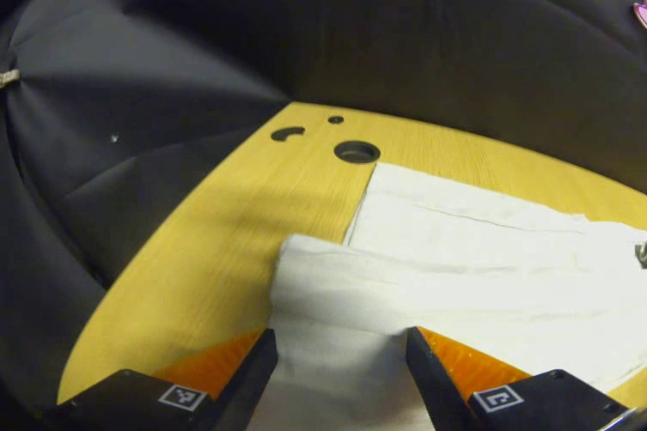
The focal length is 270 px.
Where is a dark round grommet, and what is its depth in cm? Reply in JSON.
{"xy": [357, 152], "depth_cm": 31.2}
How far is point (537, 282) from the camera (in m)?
0.18
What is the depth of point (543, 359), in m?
0.13
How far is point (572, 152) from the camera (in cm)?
33.2
